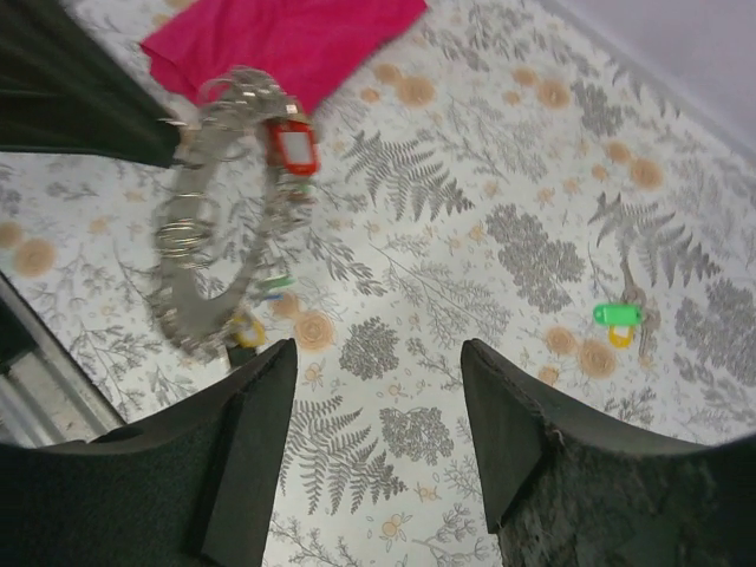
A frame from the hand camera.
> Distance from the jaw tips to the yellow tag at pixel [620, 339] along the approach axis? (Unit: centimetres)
18.4
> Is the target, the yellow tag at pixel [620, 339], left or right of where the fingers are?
right
